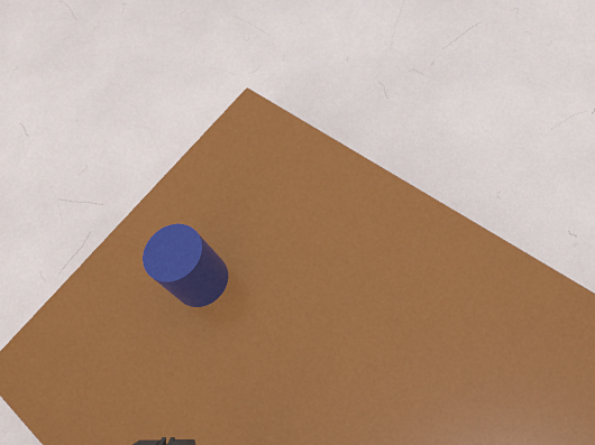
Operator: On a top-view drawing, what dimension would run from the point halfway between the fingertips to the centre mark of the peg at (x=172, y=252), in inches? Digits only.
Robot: 2.7
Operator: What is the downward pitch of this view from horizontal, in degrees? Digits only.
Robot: 61
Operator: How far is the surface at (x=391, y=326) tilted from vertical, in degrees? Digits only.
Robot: 90
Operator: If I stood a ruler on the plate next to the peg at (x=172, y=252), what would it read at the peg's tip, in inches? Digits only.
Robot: 1.0
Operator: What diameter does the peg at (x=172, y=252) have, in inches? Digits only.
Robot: 0.8
